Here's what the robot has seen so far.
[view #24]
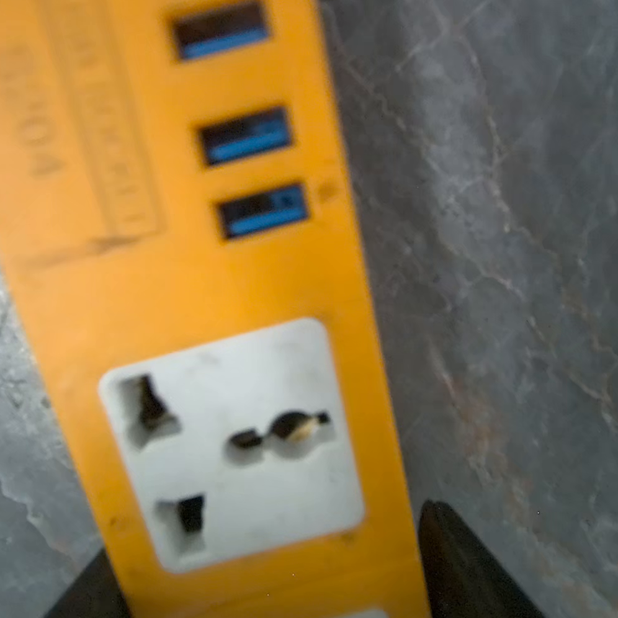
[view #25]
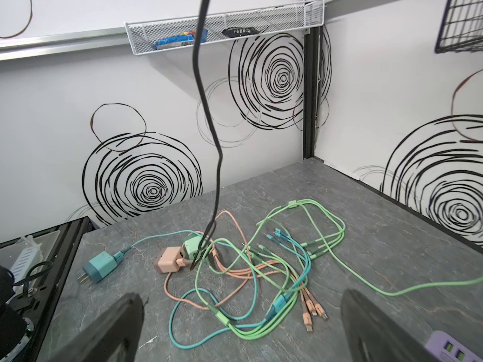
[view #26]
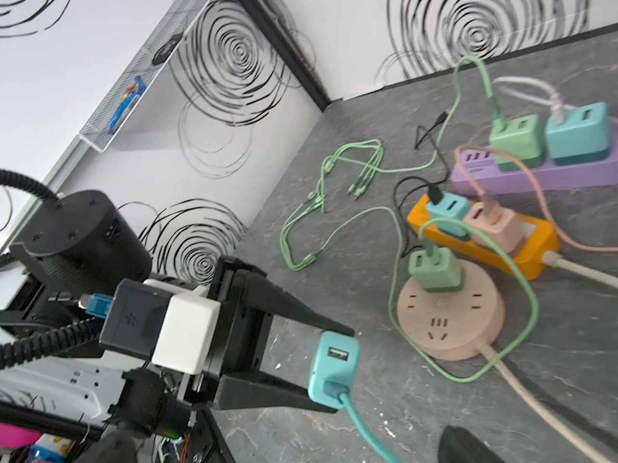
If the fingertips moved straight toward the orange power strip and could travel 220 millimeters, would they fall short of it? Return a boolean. True
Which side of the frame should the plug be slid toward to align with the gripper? Left
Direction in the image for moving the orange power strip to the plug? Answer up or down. Up
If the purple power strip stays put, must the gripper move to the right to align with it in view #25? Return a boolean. True
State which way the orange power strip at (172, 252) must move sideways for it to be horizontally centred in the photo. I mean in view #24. Right
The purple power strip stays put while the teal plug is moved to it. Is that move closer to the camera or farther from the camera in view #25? Closer
